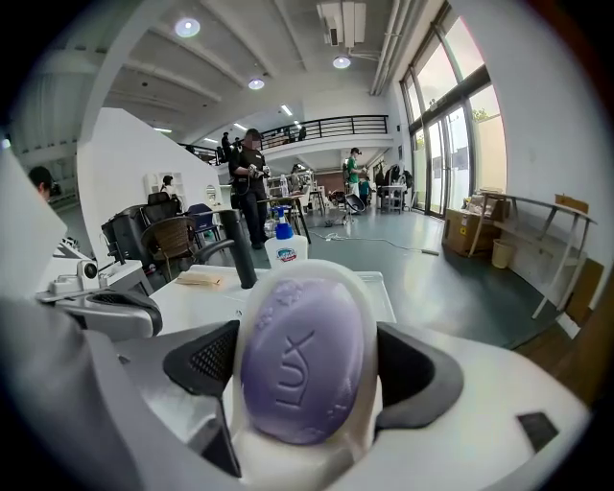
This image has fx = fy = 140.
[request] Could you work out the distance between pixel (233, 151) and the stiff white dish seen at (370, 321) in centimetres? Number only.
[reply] 227.7
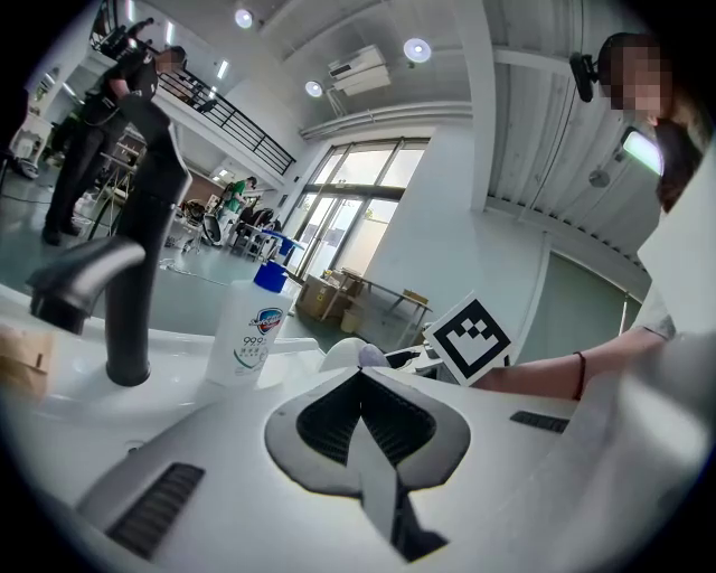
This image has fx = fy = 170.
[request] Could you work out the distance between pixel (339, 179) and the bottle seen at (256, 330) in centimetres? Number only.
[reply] 474.9
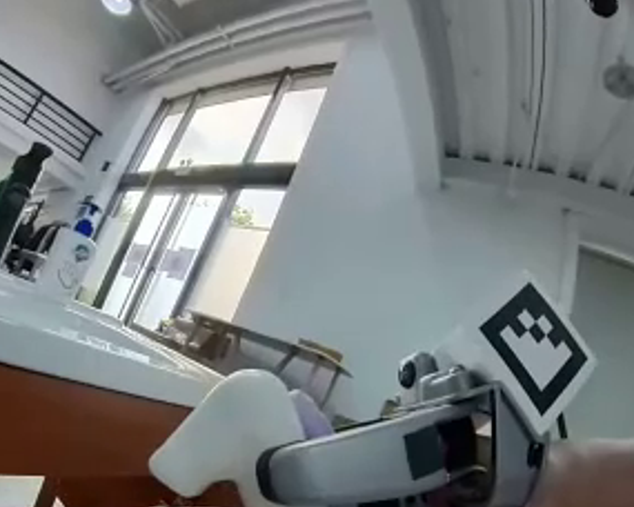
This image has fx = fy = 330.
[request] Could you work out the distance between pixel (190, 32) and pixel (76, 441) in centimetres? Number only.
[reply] 645.2
